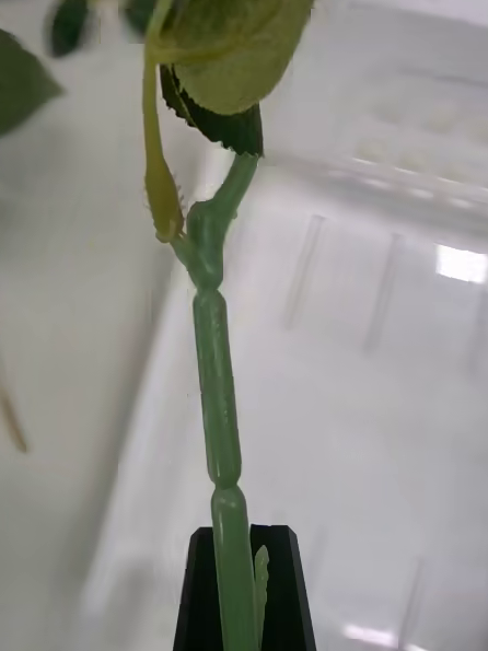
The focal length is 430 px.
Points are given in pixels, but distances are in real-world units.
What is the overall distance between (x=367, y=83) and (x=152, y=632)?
1.182ft

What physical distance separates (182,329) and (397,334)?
129 mm

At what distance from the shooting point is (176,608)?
0.251 meters

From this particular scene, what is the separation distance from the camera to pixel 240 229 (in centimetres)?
26.7

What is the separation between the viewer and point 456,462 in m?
0.237

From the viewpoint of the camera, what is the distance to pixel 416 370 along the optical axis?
0.823 ft

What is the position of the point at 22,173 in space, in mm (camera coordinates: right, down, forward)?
(-147, -101, 279)

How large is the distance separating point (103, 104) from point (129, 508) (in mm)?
259

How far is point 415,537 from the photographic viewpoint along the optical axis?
23.5 cm

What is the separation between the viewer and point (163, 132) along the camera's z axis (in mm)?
276

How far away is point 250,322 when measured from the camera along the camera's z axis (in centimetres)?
26.1

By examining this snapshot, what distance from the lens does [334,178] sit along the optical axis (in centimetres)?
26.7

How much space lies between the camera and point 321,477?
0.245m

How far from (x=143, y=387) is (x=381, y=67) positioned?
0.250m

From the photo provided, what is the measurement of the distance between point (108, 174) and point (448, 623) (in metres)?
0.326

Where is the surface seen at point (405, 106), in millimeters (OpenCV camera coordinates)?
(101, -137, 268)

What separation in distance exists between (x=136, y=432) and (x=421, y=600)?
0.184 meters

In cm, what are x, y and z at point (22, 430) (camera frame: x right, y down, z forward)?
(-14.0, 6.6, 26.7)
